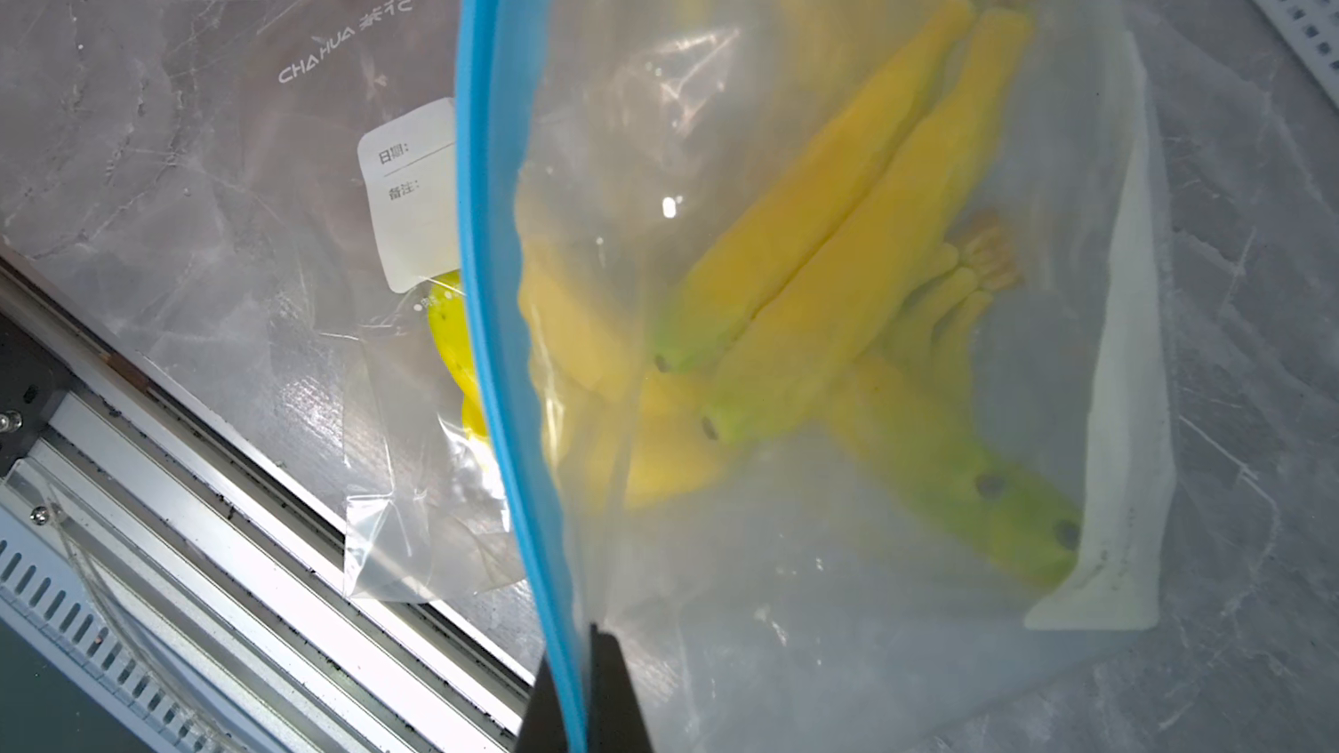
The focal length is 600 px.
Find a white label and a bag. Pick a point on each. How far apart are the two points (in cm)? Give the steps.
White label: at (404, 148), depth ~ 25.0 cm
Bag: at (350, 63), depth ~ 33.9 cm
Gap in the image plane ~ 9.0 cm
Depth gap = 33.9 - 25.0 = 8.9 cm
Total distance = sqrt(gap in the image plane**2 + depth gap**2) = sqrt(9.0**2 + 8.9**2) = 12.7 cm
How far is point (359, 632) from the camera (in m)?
0.33
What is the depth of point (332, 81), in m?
0.34
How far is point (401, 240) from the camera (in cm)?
24.1
